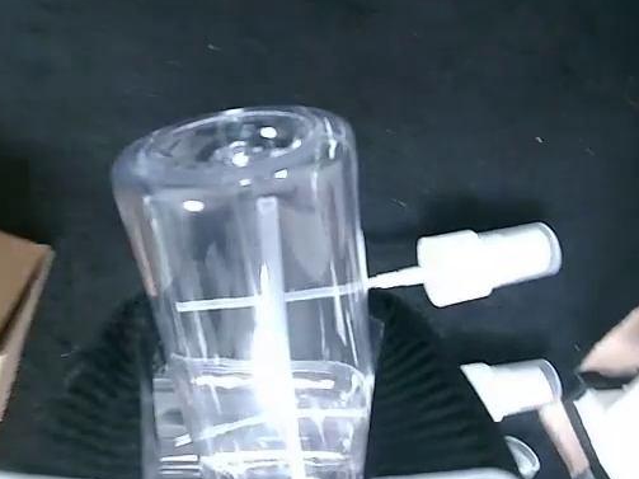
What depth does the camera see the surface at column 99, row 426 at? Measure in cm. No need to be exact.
9

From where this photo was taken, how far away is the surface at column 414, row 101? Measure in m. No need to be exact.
0.17

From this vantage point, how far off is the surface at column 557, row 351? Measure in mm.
235

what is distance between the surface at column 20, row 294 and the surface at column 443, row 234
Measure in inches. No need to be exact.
5

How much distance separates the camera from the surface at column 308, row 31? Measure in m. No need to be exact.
0.16

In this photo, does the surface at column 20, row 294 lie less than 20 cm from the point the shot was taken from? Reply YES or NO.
YES

